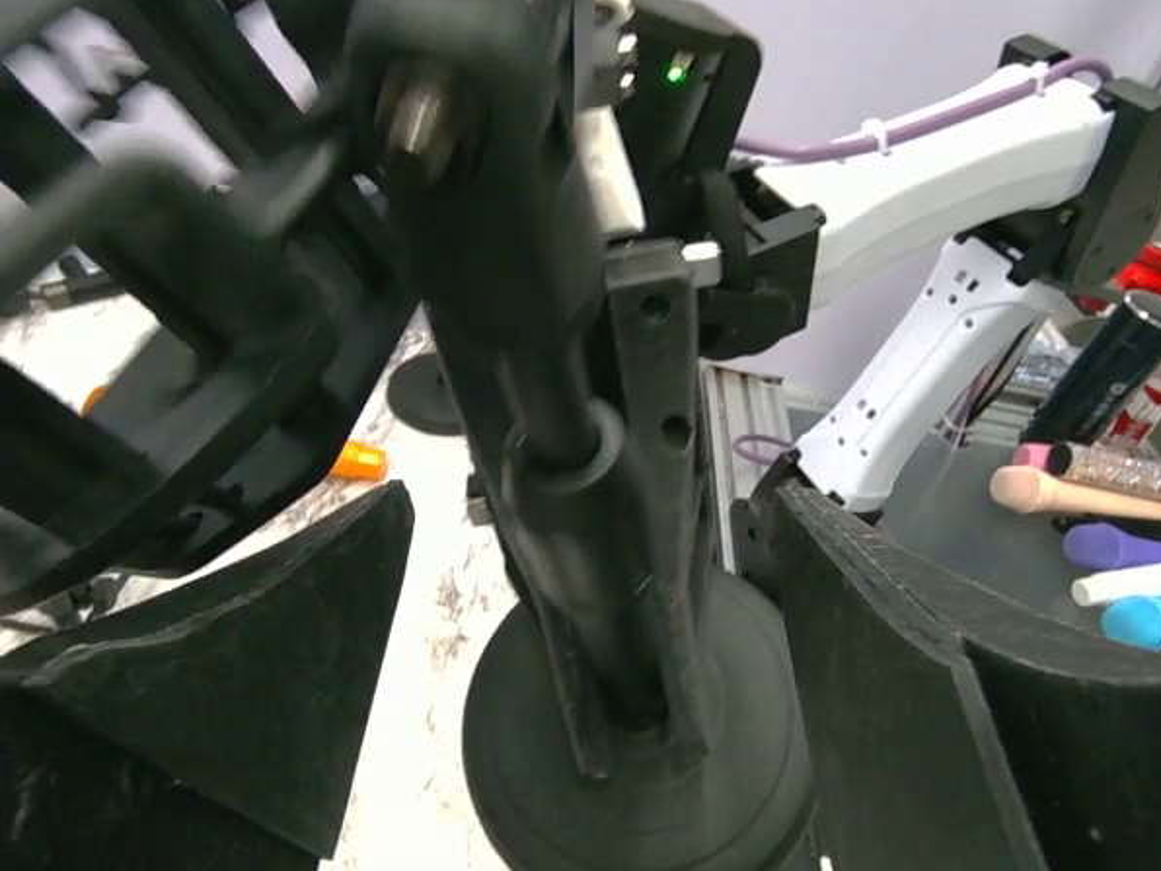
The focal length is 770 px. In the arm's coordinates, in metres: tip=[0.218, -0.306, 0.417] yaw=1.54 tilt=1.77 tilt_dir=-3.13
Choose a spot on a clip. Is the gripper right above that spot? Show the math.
Clip: at (871, 125)
Spot straight below the gripper: (560, 657)
Gap right in the image: about 0.118 m
Gap up in the image: about 0.257 m
Image right, in the arm's axes = (cos(yaw), sin(yaw)) = (cos(1.54), sin(1.54)) = (0.031, 1.000)
Image up, in the arm's axes = (-sin(yaw), cos(yaw)) = (-1.000, 0.031)
Move = gap right * image right + gap up * image up = 0.118 * (0.031, 1.000) + 0.257 * (-1.000, 0.031) = (-0.253, 0.126) m
New position = tip + move = (0.218, -0.306) + (-0.253, 0.126) = (-0.035, -0.180) m
Length of the move = sqrt((-0.253)^2 + 0.126^2) = 0.283 m
Lined up (within 0.02 m)? 0.283 >= 0.02, so no
